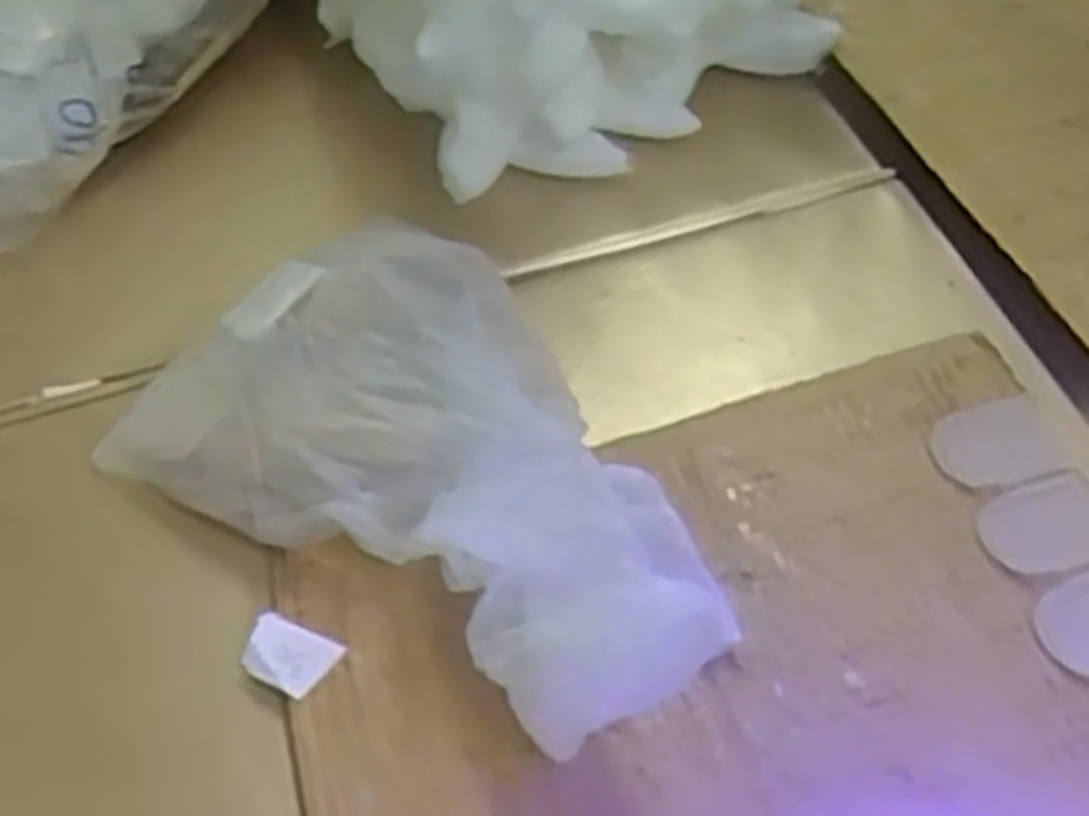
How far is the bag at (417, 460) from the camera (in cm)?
41.5
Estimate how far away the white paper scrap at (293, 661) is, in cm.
39.0
